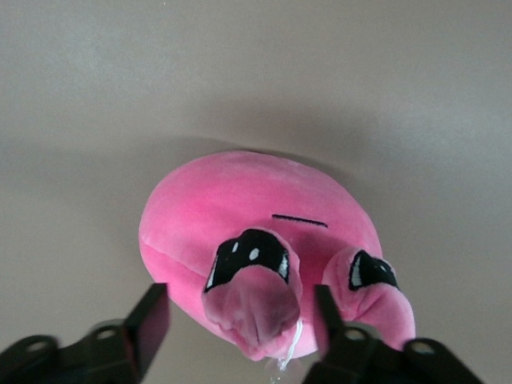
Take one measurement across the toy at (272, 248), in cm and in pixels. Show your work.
Physical span ~ 13.6 cm
Endpoints: (263, 154), (284, 358)
Span in the image = sqrt((284 - 263)**2 + (358 - 154)**2) = 205 px
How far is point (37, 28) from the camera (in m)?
0.275
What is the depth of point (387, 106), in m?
0.316
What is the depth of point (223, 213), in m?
0.201
